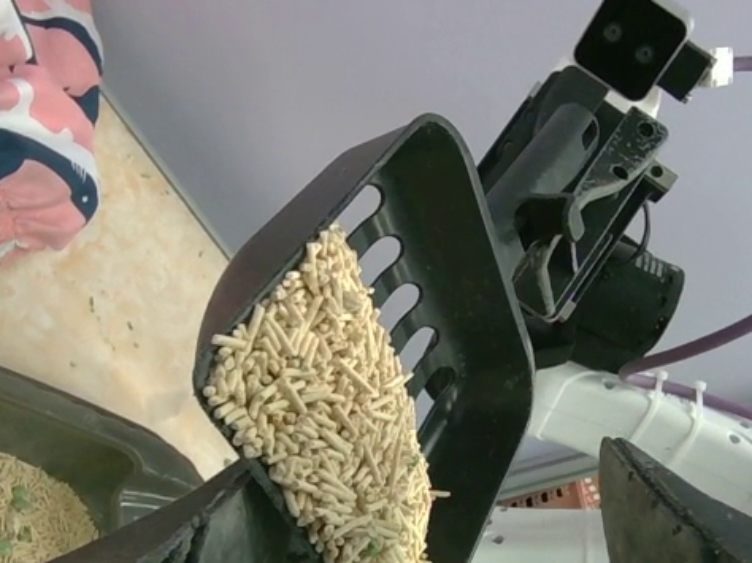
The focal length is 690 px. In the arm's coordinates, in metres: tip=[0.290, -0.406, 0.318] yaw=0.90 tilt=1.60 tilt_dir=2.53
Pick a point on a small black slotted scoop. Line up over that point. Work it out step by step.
Small black slotted scoop: pixel (471, 371)
Going straight down, the gripper lands at: (415, 463)
Gap right in the picture ≈ 0.035 m
Gap up in the picture ≈ 0.059 m
Picture right, in the arm's axes = (cos(yaw), sin(yaw)) = (cos(0.90), sin(0.90)) = (0.622, 0.783)
Picture up, in the arm's axes = (-sin(yaw), cos(yaw)) = (-0.783, 0.622)
Move = gap right × picture right + gap up × picture up = 0.035 × (0.622, 0.783) + 0.059 × (-0.783, 0.622) = (-0.024, 0.064) m
Target = tip + move = (0.290, -0.406) + (-0.024, 0.064) = (0.266, -0.342) m
Length of the move = √((-0.024)² + 0.064²) = 0.068 m
Already lined up (within 0.02 m)? 0.068 ≥ 0.02, so no
